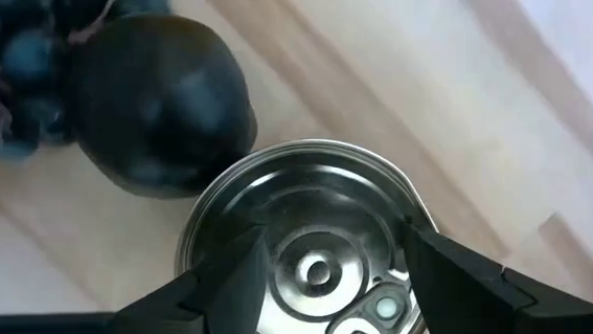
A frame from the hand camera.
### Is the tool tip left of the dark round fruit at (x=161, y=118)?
No.

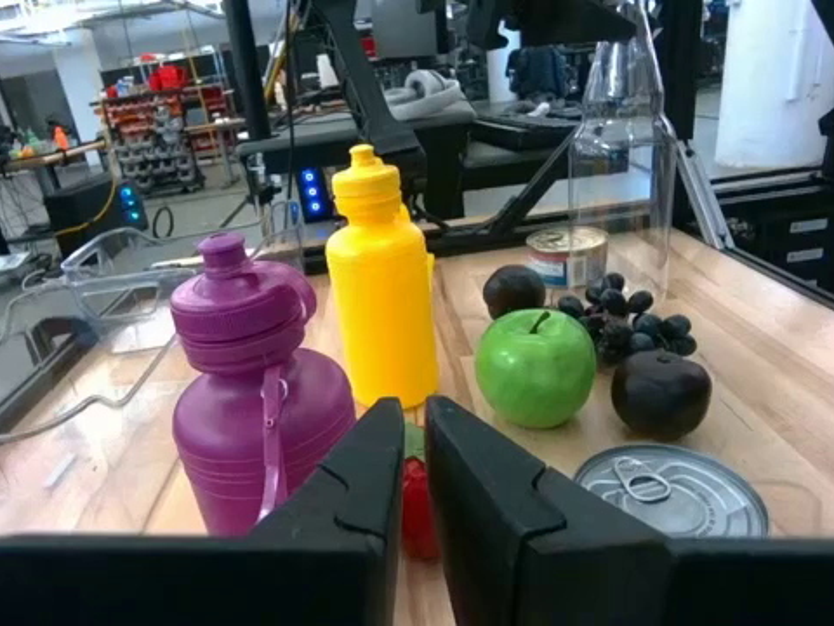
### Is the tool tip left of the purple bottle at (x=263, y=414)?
No.

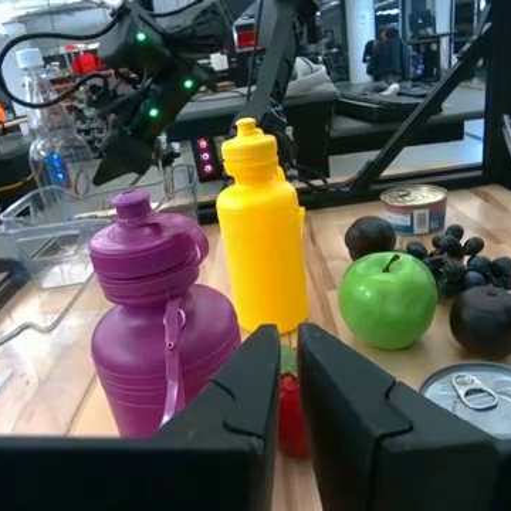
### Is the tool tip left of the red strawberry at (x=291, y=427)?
Yes.

